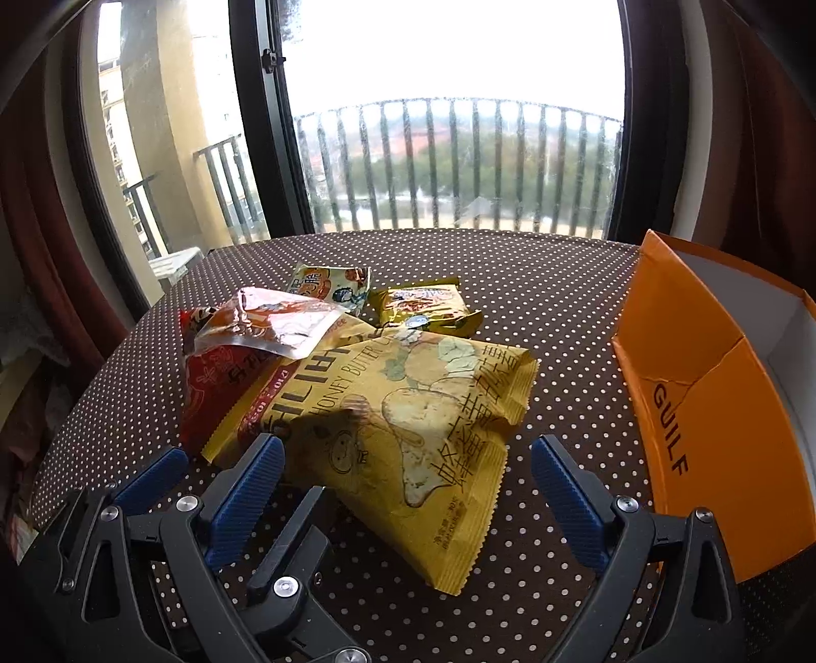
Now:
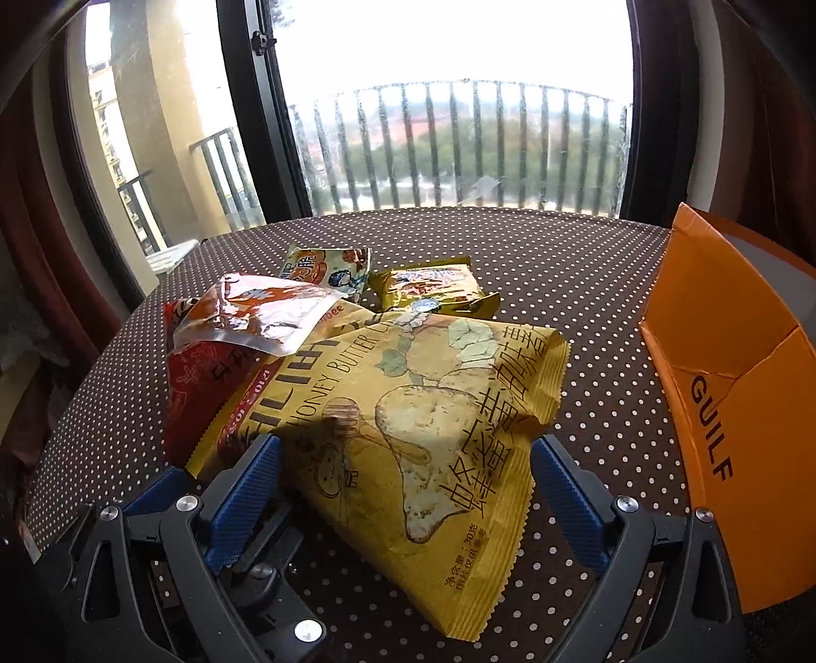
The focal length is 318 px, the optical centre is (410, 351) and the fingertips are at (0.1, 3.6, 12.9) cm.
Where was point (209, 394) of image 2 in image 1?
[224, 394]
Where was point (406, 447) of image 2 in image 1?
[405, 433]
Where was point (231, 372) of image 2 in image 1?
[246, 374]
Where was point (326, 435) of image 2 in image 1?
[342, 423]
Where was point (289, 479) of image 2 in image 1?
[304, 464]
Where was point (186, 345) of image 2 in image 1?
[206, 349]
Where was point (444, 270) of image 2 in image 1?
[435, 289]
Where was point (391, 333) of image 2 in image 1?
[392, 346]
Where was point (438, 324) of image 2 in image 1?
[429, 340]
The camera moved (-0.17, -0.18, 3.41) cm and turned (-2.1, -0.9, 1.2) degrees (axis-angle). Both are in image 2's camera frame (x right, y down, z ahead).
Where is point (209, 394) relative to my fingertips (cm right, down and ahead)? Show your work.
Same point in image 1: (224, 394)
Lens distortion: too large to triangulate
Depth by eye ≈ 15.9 cm
Right of the camera ≈ -11.8 cm
Down from the camera ≈ 2.6 cm
Offset = (right, down, depth) - fingertips = (-11.8, 2.6, 15.9) - (0.1, 3.6, 12.9) = (-11.9, -1.0, 3.0) cm
Between the fingers? no
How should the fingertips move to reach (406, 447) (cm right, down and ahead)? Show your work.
Same point in image 1: (405, 433)
Lens distortion: small
Corrected for the turn = (405, 433) rotated by (2.1, 0.9, -1.2) degrees = (412, 421)
Shift in y = 421 - 447 = -26 px
Pixels from centre = 421 - 351 = 70 px
Depth = (focal length * move down - pixels from centre * move ahead) / shift = (318 * (-0.18) - 70 * 3.41) / (-26) = (-57.24 - 238.7) / (-26) = -295.94 / (-26) = 11.4 cm
Right of the camera ≈ -0.1 cm
Down from the camera ≈ 3.6 cm
Offset = (right, down, depth) - fingertips = (-0.1, 3.6, 11.4) - (0.1, 3.6, 12.9) = (-0.2, 0.0, -1.5) cm
Between the fingers? yes
